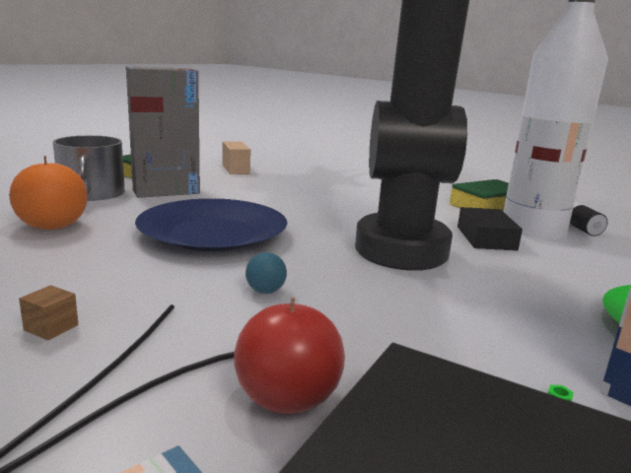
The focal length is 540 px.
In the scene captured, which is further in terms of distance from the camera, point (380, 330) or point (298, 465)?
point (380, 330)

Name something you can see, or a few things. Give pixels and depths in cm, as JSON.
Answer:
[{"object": "mug", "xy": [94, 164], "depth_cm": 74.9}, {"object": "plate", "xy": [211, 224], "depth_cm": 69.2}, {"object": "box", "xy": [236, 158], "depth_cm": 94.4}]

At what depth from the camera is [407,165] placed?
1.881ft

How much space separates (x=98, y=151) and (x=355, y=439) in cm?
61.1

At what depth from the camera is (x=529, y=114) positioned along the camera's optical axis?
2.308 ft

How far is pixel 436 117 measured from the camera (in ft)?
1.842

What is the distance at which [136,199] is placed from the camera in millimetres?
783

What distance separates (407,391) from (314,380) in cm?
5.7

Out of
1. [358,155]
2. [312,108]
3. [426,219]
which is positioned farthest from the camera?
[312,108]

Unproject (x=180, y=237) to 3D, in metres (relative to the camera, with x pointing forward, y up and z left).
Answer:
(0.640, -0.002, 0.159)

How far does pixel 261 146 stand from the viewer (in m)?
1.206

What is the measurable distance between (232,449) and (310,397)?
0.056 meters

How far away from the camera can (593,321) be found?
0.513m

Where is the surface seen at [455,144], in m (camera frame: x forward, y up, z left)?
(0.563, 0.096, -0.146)

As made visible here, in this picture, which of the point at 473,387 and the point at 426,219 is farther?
the point at 426,219

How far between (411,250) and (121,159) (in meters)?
0.453

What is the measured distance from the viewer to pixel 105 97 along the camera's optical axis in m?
1.837

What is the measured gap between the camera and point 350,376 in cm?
40.5
